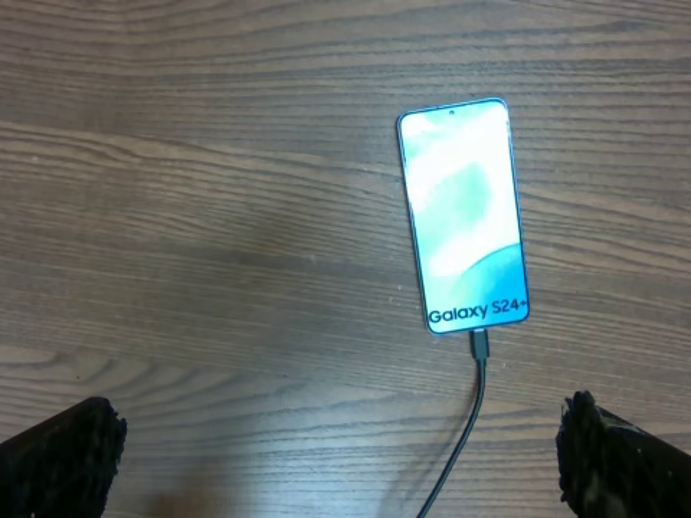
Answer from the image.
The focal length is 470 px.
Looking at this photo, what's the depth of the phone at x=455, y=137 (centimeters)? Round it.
32cm

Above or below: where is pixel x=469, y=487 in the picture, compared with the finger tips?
Below

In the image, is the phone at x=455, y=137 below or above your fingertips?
Above

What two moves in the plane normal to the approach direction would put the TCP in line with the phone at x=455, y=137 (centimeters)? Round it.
Right 7cm, then up 1cm

